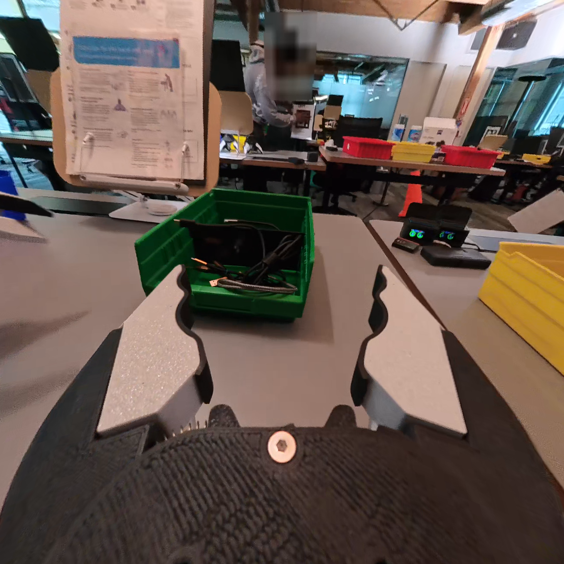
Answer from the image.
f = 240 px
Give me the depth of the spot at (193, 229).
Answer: 39.6 centimeters
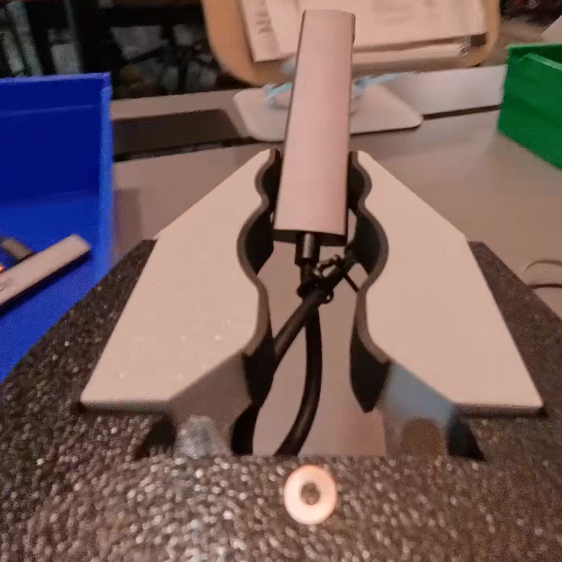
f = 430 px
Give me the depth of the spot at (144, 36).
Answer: 270.2 centimeters
